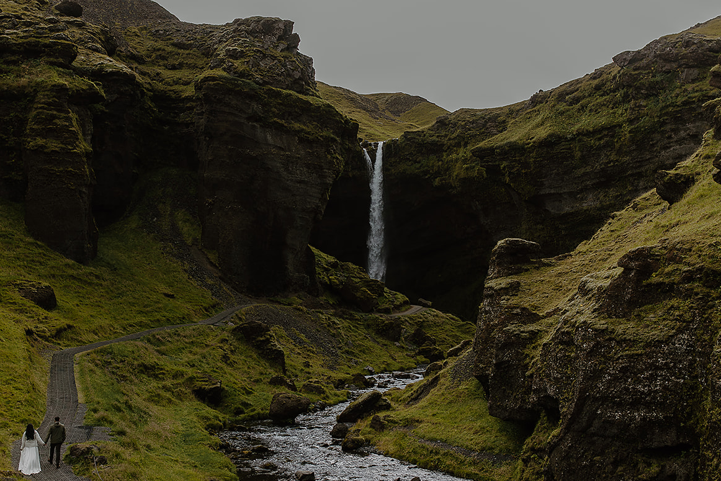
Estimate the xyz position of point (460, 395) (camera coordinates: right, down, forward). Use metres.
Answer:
(6.39, 9.99, 38.02)

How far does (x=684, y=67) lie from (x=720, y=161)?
5781 cm

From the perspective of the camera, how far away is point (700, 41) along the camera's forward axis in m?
76.9

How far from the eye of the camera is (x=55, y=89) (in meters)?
62.3

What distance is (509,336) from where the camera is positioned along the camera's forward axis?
1310 inches

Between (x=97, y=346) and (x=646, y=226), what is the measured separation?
41.0 m

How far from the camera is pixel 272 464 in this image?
1302 inches

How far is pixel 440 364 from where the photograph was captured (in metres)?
50.9

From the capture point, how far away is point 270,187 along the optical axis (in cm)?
7916

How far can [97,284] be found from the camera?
194 feet

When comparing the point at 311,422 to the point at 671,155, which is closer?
the point at 311,422

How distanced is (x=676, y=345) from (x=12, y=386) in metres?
32.2

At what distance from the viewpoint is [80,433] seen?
28.2 m

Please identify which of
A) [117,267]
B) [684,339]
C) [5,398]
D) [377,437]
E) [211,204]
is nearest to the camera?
[684,339]

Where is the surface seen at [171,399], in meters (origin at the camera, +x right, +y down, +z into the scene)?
(-14.38, 12.03, 43.57)

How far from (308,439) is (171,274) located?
38.6 meters

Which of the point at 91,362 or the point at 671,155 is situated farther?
the point at 671,155

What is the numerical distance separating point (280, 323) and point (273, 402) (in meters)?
25.2

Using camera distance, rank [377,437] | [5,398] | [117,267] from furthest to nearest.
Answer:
[117,267]
[377,437]
[5,398]

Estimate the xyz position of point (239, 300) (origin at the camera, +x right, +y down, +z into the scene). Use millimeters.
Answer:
(-15660, 7628, 73804)

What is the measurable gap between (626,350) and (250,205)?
200 feet

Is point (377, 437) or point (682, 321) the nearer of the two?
point (682, 321)

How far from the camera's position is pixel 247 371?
55.2 meters
